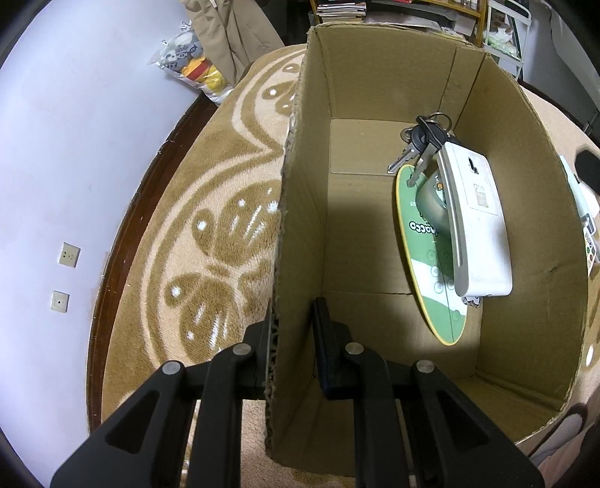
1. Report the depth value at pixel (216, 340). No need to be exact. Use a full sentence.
By my estimate, pixel (216, 340) is 187 millimetres from the camera.
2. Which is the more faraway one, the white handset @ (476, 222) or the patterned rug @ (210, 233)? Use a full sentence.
For the white handset @ (476, 222) versus the patterned rug @ (210, 233), the deeper object is the patterned rug.
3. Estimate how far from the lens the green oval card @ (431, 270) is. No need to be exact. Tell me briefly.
The depth of the green oval card @ (431, 270) is 144 millimetres.
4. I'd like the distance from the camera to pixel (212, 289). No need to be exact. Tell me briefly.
The z-distance from the camera to pixel (212, 289) is 205 millimetres.
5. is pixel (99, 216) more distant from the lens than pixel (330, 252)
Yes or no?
yes
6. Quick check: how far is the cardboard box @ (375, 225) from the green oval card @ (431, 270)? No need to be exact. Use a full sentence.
In the real scene, the cardboard box @ (375, 225) and the green oval card @ (431, 270) are separated by 55 millimetres, point to point.
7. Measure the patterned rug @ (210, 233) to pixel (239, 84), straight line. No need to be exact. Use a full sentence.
The distance from the patterned rug @ (210, 233) to pixel (239, 84) is 281 millimetres.
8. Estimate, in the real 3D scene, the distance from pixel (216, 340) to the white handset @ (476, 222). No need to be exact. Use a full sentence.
distance from pixel (216, 340) to the white handset @ (476, 222) is roughly 219 millimetres
